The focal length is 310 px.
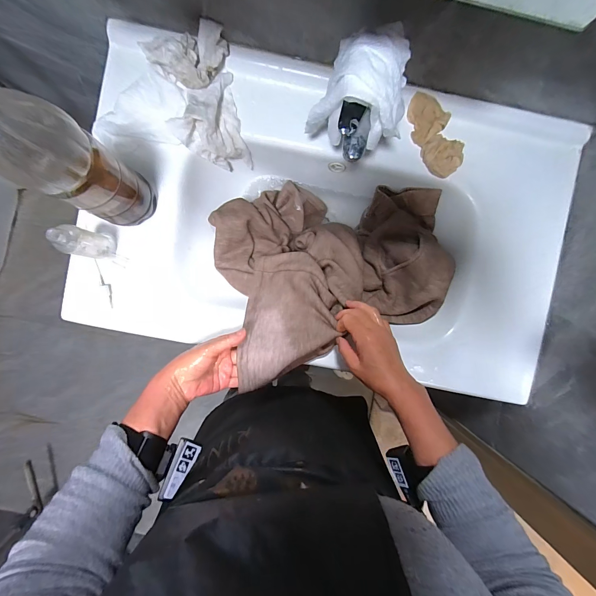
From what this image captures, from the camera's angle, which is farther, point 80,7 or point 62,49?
point 62,49

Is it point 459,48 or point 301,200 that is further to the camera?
point 301,200

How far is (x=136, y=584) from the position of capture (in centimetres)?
17.3

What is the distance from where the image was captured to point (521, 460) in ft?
1.745

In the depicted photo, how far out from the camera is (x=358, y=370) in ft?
1.412

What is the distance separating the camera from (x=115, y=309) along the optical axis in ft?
1.648

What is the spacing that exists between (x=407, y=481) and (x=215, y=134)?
1.901ft

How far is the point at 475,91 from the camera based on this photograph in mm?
485

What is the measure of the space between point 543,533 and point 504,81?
671 millimetres

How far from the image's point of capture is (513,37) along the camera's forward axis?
378 millimetres

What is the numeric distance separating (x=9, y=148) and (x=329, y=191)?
0.482m

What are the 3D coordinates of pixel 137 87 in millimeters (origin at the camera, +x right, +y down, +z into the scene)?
(-247, -325, 476)

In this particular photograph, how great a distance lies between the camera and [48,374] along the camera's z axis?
4.241 ft

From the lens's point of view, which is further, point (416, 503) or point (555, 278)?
point (555, 278)

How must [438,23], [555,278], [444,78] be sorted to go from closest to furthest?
[438,23], [444,78], [555,278]

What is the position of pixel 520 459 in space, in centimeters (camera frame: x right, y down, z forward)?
(38.5, 28.0, 53.4)

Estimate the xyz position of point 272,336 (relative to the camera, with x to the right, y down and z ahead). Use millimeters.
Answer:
(-40, 59, 477)

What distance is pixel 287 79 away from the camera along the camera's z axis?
1.621 feet

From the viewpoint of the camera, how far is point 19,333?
1245 millimetres

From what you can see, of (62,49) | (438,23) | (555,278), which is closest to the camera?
(438,23)

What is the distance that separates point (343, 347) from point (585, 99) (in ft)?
1.696

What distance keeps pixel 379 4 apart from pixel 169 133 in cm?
33.9

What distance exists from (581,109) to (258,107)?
19.96 inches
